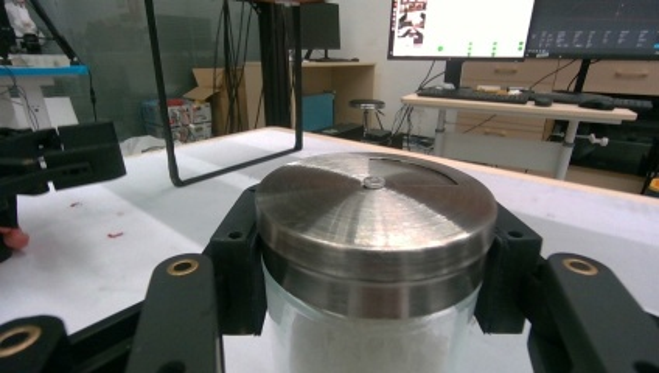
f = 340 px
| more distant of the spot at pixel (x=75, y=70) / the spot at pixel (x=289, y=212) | the spot at pixel (x=75, y=70) |
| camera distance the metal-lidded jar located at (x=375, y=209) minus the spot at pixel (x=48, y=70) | -130 centimetres |
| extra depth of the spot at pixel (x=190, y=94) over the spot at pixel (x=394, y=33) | 235 centimetres |
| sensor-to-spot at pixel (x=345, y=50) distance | 380 centimetres |
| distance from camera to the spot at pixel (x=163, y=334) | 5 centimetres |
